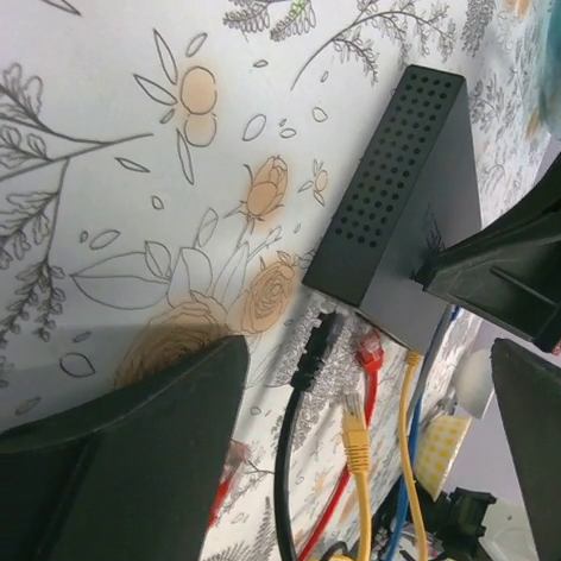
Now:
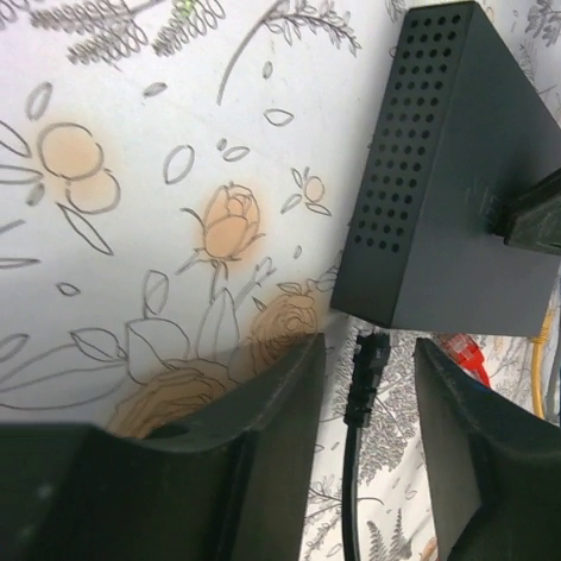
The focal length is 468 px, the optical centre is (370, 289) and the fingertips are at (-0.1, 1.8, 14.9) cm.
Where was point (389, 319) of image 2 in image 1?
[358, 301]
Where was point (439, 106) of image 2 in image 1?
[425, 144]
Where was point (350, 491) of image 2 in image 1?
[285, 450]
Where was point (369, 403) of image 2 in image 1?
[316, 372]
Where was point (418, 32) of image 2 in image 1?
[416, 84]
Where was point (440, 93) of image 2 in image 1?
[427, 134]
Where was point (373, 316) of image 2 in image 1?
[344, 297]
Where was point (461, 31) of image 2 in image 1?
[451, 95]
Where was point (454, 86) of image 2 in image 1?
[439, 133]
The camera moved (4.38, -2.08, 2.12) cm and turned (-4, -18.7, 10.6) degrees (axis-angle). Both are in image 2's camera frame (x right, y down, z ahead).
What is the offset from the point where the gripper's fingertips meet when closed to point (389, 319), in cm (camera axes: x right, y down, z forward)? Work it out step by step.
Same point in image 1: (358, 301)
Lens distortion: small
Without the rotation = (358, 301) rotated by (4, 18.7, -10.6) degrees = (514, 255)
Disparity in x = 514 - 389 = 125 px
Pixels from centre = 514 - 370 = 144 px
Depth = (focal length * move right - pixels from centre * move ahead) / disparity = (468 * 4.38 - 144 * 2.12) / 125 = (2049.84 - 305.28) / 125 = 1744.56 / 125 = 14.0 cm
Right of the camera = (x - centre x) * depth / focal length = (389 - 370) * 14.0 / 468 = 0.6 cm
Down from the camera = (y - centre y) * depth / focal length = (319 - 289) * 14.0 / 468 = 0.9 cm
Offset = (right, down, depth) - fingertips = (0.6, 0.9, 14.0) - (-0.1, 1.8, 14.9) = (0.7, -0.9, -0.9) cm
If I closed now, would that point be between the fingertips? maybe
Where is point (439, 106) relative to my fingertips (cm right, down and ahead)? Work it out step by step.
Same point in image 1: (425, 144)
Lens distortion: small
Without the rotation = (425, 144) rotated by (4, 18.7, -10.6) degrees = (559, 68)
Disparity in x = 559 - 439 = 120 px
Pixels from centre = 559 - 370 = 189 px
Depth = (focal length * move right - pixels from centre * move ahead) / disparity = (468 * 4.38 - 189 * 2.12) / 120 = (2049.84 - 400.68) / 120 = 1649.16 / 120 = 13.7 cm
Right of the camera = (x - centre x) * depth / focal length = (439 - 370) * 13.7 / 468 = 2.0 cm
Down from the camera = (y - centre y) * depth / focal length = (106 - 289) * 13.7 / 468 = -5.4 cm
Offset = (right, down, depth) - fingertips = (2.0, -5.4, 13.7) - (-0.1, 1.8, 14.9) = (2.1, -7.2, -1.2) cm
If I closed now, would that point be between the fingertips? no
